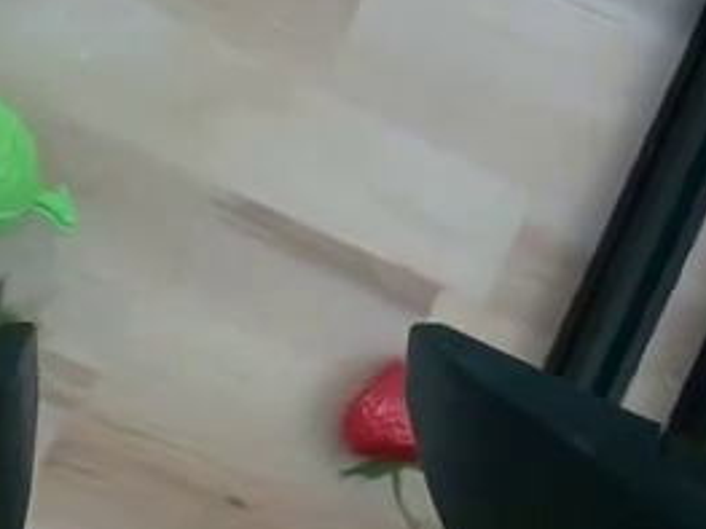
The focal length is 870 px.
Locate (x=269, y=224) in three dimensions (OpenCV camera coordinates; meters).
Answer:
(-0.029, -0.014, 0.302)

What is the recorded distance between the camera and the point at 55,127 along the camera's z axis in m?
0.275

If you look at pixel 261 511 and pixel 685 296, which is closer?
pixel 261 511

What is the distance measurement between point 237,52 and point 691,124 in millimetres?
158

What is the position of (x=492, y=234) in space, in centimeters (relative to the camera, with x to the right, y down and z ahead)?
(4.7, -1.1, 32.8)

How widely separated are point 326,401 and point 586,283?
0.103m

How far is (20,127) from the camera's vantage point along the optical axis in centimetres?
24.7

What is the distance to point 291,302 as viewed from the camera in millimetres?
308

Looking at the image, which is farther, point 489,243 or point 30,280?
point 489,243

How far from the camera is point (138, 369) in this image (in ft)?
0.964

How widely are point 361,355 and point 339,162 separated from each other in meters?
0.068

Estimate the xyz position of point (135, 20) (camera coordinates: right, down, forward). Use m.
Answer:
(-0.072, -0.081, 0.279)

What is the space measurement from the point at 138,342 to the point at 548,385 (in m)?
0.220

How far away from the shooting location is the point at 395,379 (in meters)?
0.307

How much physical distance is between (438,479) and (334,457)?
0.724ft

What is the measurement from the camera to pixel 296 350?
0.310m

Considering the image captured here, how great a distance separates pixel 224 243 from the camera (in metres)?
0.298

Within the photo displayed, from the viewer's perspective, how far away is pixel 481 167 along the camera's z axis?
1.061ft

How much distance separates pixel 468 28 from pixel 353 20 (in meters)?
0.042

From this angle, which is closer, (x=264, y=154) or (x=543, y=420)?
(x=543, y=420)

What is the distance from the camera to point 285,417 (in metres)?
0.312

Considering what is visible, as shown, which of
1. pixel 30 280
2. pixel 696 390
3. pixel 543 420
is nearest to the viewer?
pixel 543 420

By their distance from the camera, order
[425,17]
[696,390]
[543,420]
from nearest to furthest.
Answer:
[543,420] < [425,17] < [696,390]
